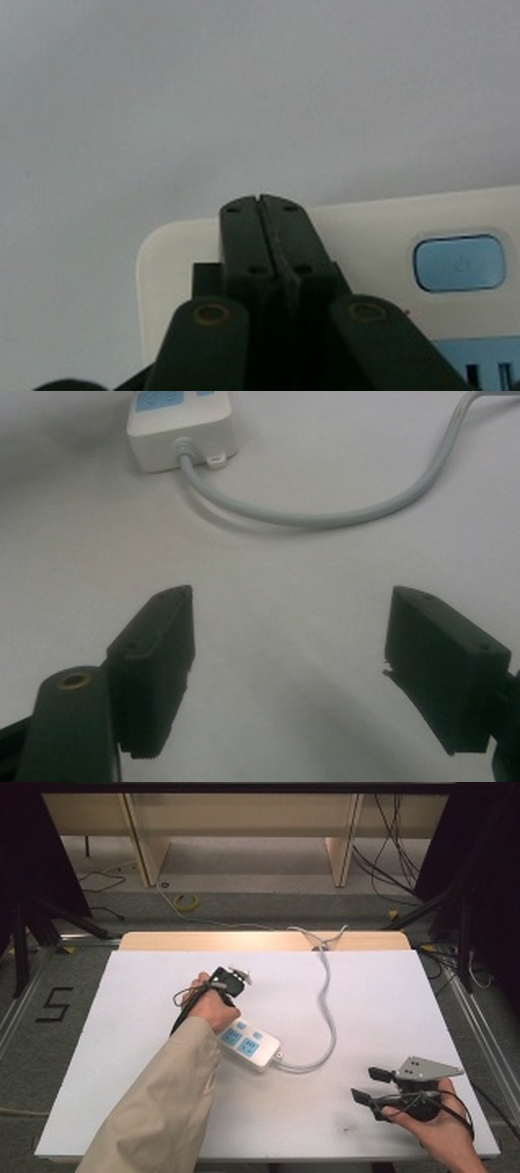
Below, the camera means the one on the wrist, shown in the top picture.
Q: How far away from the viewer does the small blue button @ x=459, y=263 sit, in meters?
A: Approximately 0.103 metres.
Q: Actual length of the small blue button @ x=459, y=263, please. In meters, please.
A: Approximately 0.018 metres.
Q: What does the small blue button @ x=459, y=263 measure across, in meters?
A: Approximately 0.011 metres.
